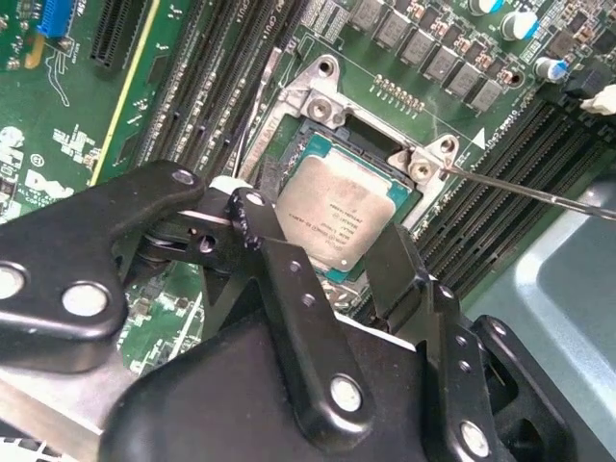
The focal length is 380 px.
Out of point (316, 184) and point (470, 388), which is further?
point (316, 184)

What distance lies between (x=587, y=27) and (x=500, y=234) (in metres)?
0.08

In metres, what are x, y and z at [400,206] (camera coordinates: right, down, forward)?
(0.040, -0.010, 0.163)

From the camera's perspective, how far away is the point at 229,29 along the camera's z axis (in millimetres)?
130

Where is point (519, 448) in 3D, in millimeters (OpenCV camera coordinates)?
(51, 52, 90)

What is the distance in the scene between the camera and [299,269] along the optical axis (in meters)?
0.09

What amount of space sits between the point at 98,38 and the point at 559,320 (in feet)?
0.65

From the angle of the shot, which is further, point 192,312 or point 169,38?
point 192,312

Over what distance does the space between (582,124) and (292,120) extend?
0.352ft

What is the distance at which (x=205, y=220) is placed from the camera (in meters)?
0.10

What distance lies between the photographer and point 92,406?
5.4 cm

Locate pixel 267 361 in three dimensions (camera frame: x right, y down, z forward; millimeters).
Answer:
(-7, 23, 67)

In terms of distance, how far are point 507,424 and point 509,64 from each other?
12.0 centimetres

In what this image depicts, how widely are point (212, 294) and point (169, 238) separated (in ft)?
0.06

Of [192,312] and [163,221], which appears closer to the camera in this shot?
[163,221]

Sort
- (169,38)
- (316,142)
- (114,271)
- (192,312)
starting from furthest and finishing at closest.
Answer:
(192,312), (316,142), (169,38), (114,271)

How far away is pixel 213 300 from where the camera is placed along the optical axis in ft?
0.34

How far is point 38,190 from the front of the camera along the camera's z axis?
0.16 m

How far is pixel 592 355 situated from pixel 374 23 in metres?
0.14

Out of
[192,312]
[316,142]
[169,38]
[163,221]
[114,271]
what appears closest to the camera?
[114,271]

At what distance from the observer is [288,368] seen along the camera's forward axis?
65mm

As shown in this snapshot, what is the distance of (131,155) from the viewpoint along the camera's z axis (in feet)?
0.48

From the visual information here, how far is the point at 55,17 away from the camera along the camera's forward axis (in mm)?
123
